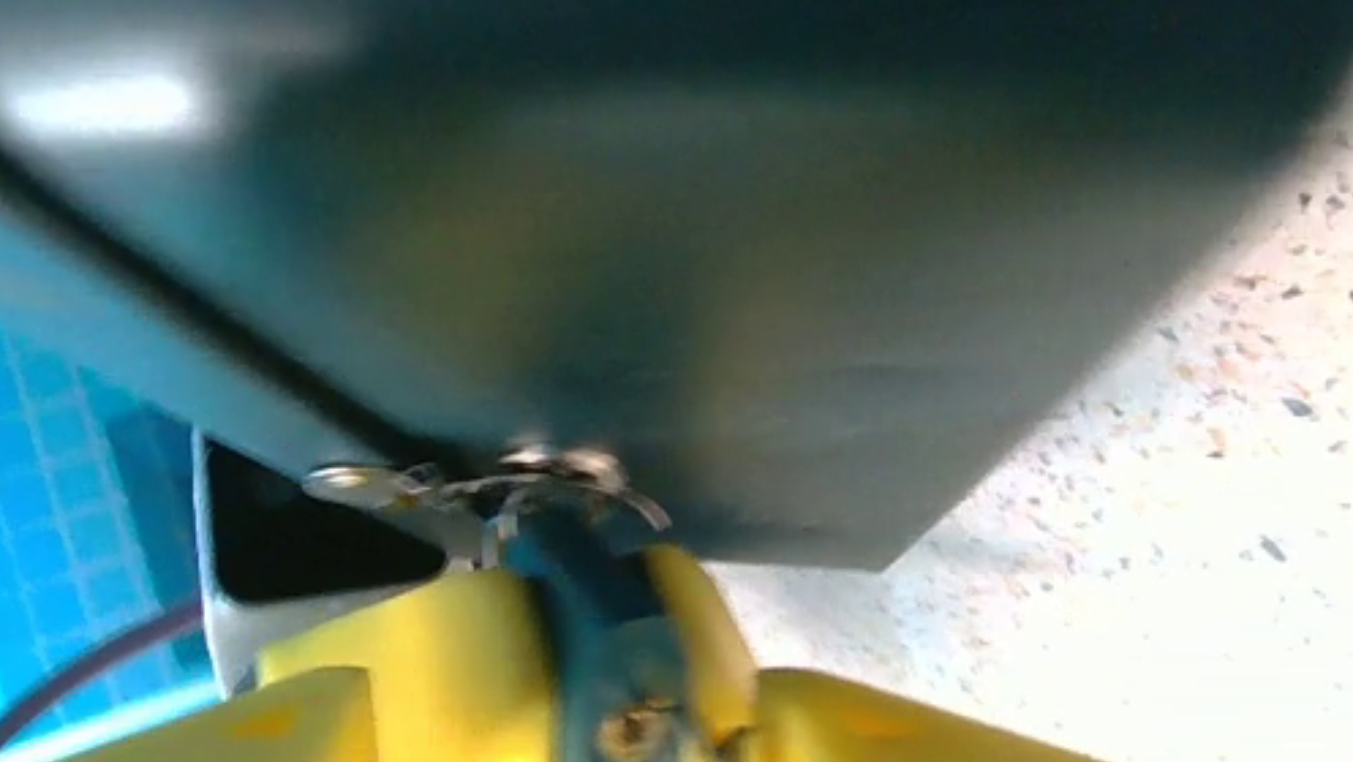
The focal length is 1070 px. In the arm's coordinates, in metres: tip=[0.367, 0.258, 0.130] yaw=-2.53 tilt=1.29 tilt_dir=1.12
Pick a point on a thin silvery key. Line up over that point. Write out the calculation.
Thin silvery key: at (363, 480)
Where the gripper would land: (585, 711)
Error right in the picture: about -0.032 m
Error up in the picture: about -0.008 m (as if seen from straight overhead; perspective puts the point's pixel above the landing spot)
Picture right, in the arm's axes = (cos(yaw), sin(yaw)) = (cos(-2.53), sin(-2.53)) = (-0.819, -0.574)
Picture up, in the arm's axes = (-sin(yaw), cos(yaw)) = (0.574, -0.819)
Move = error right * picture right + error up * picture up = -0.032 * (-0.819, -0.574) + (-0.008) * (0.574, -0.819) = (0.022, 0.025) m
New position = tip + move = (0.367, 0.258) + (0.022, 0.025) = (0.389, 0.283) m
Distance to move = sqrt(0.022^2 + 0.025^2) = 0.033 m
Lined up to begin with (within 0.02 m)? 0.033 >= 0.02, so no
